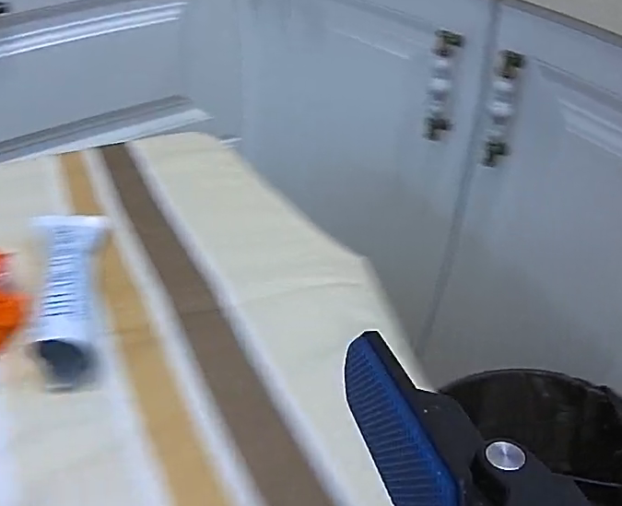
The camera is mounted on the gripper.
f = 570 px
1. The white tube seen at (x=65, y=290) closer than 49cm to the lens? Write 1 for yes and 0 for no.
1
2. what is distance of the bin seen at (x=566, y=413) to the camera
48.2cm.
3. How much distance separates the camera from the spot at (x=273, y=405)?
24.7cm.
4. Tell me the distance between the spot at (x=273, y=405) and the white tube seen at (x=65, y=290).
11.0cm.
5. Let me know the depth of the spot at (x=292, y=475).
22.0cm.
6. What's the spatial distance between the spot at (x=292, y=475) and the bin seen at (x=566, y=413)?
36.7cm.
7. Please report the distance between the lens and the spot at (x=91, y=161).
40.9cm.
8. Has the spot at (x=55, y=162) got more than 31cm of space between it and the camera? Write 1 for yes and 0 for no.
1
